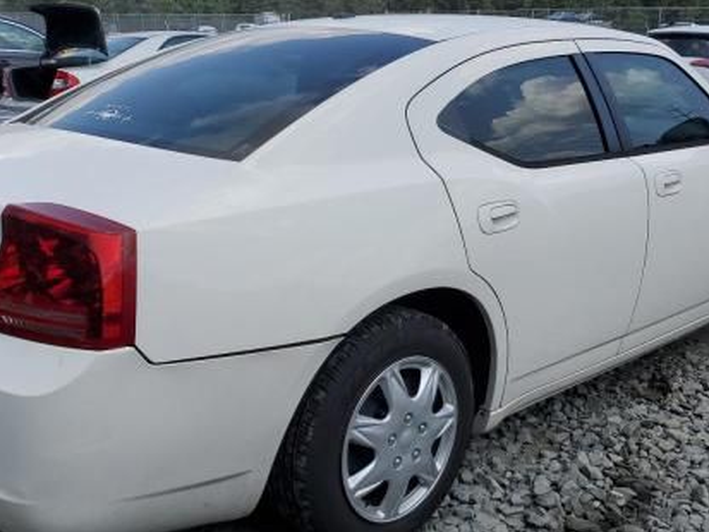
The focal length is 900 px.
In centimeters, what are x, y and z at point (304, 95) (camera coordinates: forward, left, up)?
(260, 14, 49)

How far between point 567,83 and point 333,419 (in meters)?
1.57

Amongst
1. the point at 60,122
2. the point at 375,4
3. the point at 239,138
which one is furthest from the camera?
the point at 375,4

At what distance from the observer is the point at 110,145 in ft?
8.25

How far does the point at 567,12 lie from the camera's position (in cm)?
3821

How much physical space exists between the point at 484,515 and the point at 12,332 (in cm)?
160

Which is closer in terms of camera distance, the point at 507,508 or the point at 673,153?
the point at 507,508

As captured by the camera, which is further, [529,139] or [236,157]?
[529,139]

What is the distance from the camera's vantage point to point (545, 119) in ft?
9.94

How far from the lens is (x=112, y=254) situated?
6.36 ft

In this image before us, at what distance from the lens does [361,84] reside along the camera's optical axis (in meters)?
2.60

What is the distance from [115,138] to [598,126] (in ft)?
5.50

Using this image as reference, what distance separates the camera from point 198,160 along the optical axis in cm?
233

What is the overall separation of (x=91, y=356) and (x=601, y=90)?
2.16 meters

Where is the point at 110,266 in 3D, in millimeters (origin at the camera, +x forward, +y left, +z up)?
(1934, 530, -2)

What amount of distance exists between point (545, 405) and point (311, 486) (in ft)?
5.23

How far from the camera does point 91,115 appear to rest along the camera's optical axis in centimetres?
284

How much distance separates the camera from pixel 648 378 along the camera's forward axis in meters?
3.99

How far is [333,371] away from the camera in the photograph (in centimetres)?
232

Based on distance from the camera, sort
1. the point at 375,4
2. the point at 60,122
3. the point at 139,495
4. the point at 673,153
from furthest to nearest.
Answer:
the point at 375,4, the point at 673,153, the point at 60,122, the point at 139,495

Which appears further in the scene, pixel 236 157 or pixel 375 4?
pixel 375 4

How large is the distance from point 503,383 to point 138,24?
38.1 metres

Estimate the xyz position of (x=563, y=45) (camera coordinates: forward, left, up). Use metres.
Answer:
(3.22, -0.73, 0.77)
